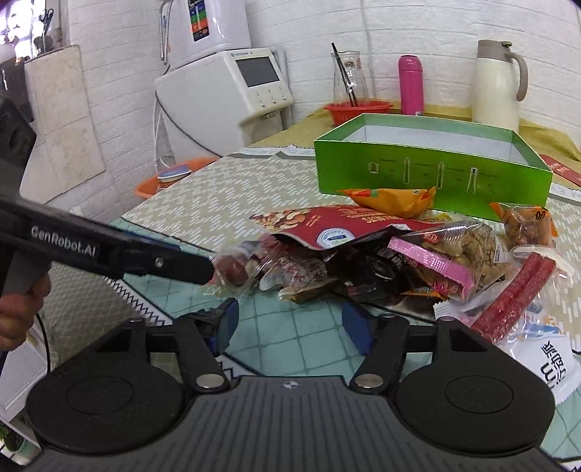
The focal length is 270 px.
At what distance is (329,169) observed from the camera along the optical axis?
0.32m

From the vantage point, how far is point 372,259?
7.16 inches

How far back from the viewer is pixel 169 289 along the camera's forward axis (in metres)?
0.23

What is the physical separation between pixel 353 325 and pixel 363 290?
2.71 inches

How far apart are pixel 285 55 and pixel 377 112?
424mm

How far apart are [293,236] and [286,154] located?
14.61 inches

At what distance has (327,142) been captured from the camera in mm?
298

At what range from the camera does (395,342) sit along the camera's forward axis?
0.242ft

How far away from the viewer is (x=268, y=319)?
7.40 inches

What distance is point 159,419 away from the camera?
0.04m

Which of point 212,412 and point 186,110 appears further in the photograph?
point 186,110

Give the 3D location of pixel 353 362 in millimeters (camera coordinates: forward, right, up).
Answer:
(149, 37, -77)

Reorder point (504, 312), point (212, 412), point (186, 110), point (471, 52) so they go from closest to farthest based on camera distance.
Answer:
1. point (212, 412)
2. point (504, 312)
3. point (471, 52)
4. point (186, 110)

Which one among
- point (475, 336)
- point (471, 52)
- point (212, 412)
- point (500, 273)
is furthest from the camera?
point (471, 52)

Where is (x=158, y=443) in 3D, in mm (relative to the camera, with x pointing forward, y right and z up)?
(34, -24, -38)

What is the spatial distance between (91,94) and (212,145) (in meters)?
0.54

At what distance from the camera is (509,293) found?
11.4cm

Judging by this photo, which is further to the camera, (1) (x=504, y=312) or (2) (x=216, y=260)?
(2) (x=216, y=260)

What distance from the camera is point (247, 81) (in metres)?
0.68

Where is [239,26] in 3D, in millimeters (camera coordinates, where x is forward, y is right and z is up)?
(657, -164, 662)

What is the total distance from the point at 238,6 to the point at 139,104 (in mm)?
547

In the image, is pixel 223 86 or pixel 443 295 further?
pixel 223 86

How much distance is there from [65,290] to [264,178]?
33.2 centimetres
